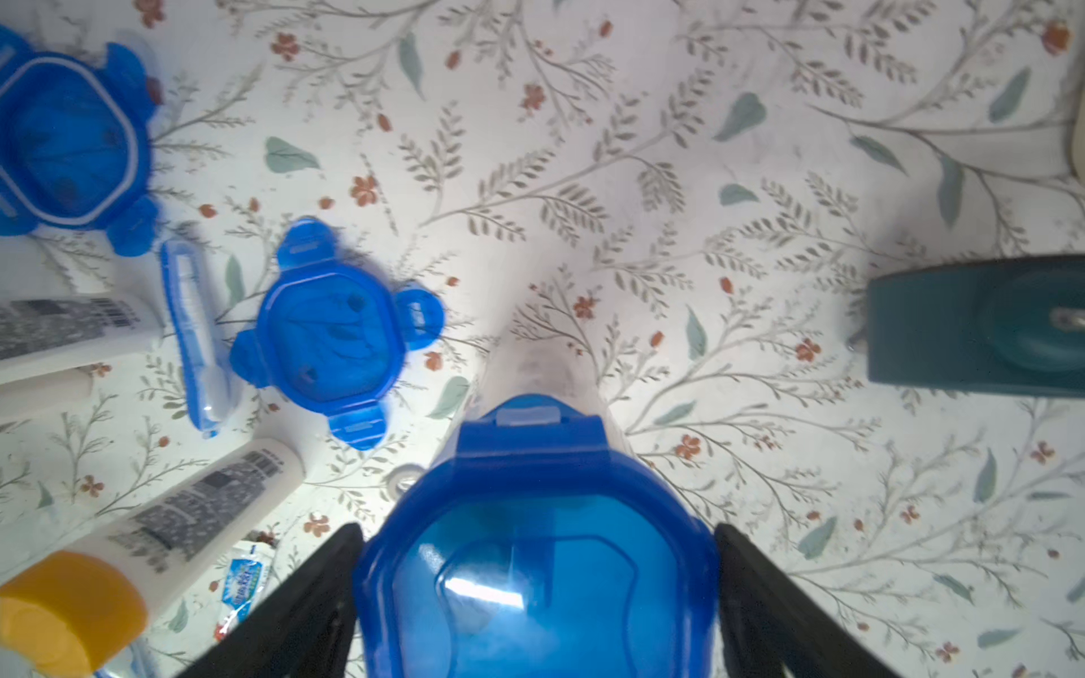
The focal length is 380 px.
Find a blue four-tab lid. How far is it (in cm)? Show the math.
Position in the image: (329, 342)
Opposite edges: (268, 291), (399, 373)
Apparent span = sqrt((399 - 268)^2 + (373 - 291)^2) = 155 px
Actual span: about 8.6 cm
Depth = focal length * actual span / apparent span = 380 * 8.6 / 155 = 21.1 cm
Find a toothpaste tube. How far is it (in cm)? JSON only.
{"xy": [250, 554], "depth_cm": 24.9}
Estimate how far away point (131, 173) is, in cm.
21.1
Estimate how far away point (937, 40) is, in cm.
20.9
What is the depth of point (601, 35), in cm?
20.9
